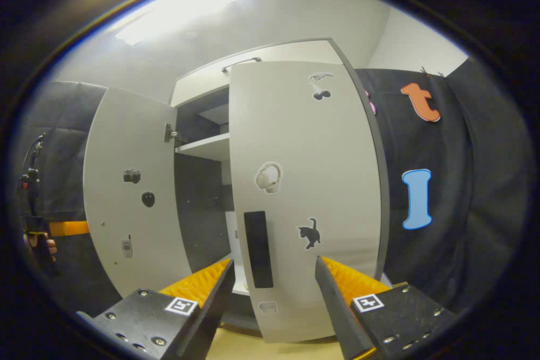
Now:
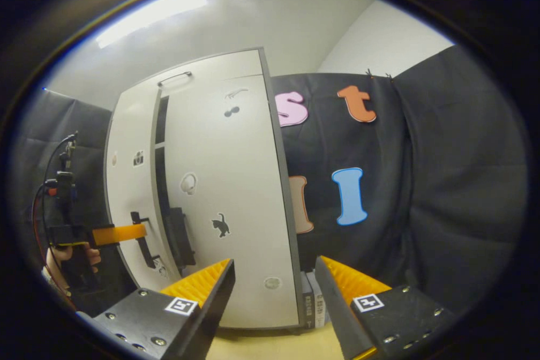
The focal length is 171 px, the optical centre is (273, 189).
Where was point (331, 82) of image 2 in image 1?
[393, 79]
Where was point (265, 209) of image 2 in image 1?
[361, 211]
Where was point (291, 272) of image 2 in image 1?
hidden
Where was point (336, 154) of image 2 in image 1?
[405, 154]
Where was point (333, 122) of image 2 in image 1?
[400, 120]
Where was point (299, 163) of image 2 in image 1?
hidden
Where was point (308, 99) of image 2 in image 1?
[374, 95]
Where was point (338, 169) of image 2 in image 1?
[408, 170]
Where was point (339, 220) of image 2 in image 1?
[405, 224]
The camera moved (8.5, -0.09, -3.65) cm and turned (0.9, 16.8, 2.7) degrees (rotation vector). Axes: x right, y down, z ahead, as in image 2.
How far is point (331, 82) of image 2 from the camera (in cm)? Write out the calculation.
Same point in image 1: (393, 79)
Lens distortion: too large to triangulate
Depth: about 74.5 cm
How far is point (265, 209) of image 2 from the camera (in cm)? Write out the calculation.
Same point in image 1: (361, 211)
Lens distortion: too large to triangulate
Depth: about 33.2 cm
